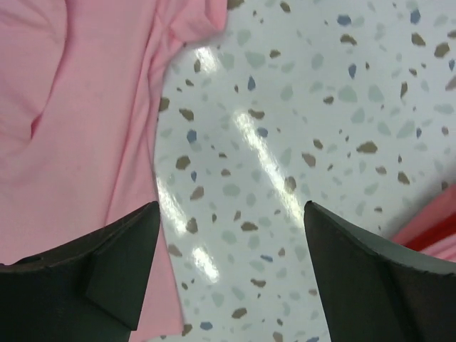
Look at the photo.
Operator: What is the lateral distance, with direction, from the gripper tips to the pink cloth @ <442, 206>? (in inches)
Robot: Around 9.3in right.
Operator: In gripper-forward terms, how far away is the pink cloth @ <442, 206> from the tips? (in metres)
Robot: That'd be 0.090m.
